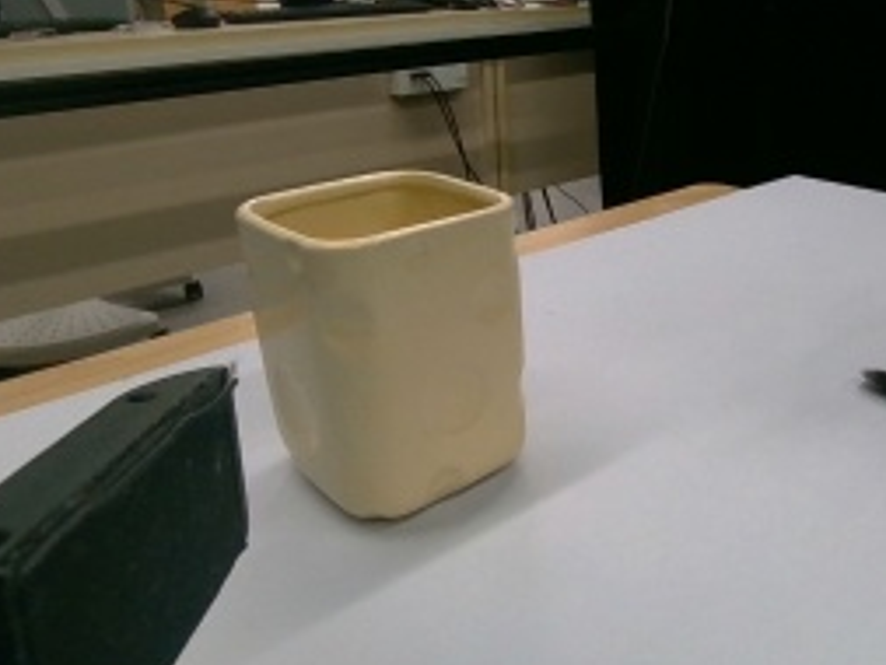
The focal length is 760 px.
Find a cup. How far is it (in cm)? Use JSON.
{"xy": [379, 250], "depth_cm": 23.0}
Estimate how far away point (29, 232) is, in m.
1.253
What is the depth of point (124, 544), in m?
0.067
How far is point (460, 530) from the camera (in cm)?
27.7
